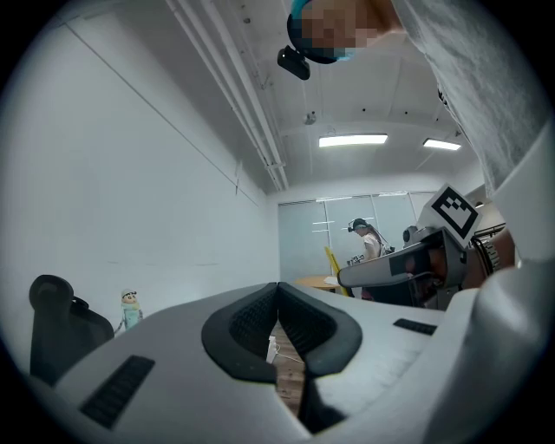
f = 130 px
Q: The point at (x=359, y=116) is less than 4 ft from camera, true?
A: no
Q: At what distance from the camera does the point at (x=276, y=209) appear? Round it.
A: roughly 10 ft
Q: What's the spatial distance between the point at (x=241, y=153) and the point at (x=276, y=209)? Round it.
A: roughly 5 ft
